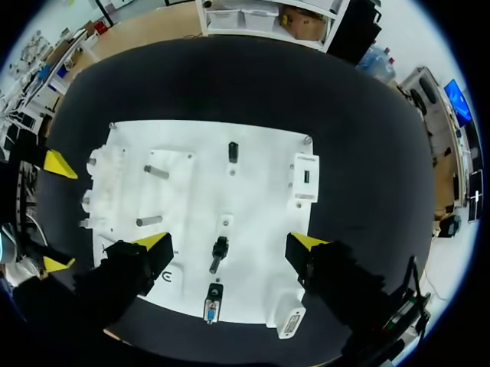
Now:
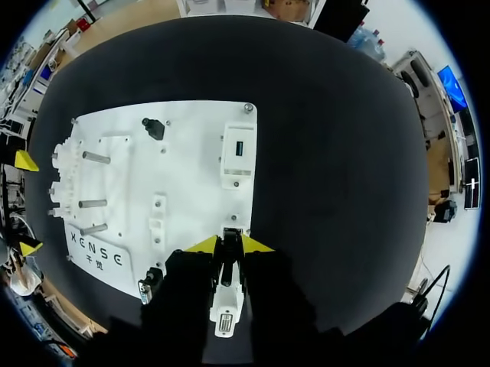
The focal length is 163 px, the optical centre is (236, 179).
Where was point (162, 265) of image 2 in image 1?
[222, 280]
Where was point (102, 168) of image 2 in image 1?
[158, 182]
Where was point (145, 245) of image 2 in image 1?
[203, 262]
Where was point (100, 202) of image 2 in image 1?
[156, 219]
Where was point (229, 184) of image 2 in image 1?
[293, 206]
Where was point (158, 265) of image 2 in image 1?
[218, 281]
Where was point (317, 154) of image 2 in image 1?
[354, 180]
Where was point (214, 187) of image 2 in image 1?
[280, 208]
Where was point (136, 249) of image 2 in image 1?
[192, 266]
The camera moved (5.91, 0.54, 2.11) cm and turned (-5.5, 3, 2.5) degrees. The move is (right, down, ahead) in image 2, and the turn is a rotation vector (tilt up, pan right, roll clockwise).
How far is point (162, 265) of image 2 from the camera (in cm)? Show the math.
Same point in image 1: (222, 280)
Lens distortion: too large to triangulate
Estimated depth ~ 14.4 cm
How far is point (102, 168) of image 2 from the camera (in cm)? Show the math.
Same point in image 1: (158, 182)
Lens distortion: too large to triangulate
Estimated depth ~ 14.8 cm
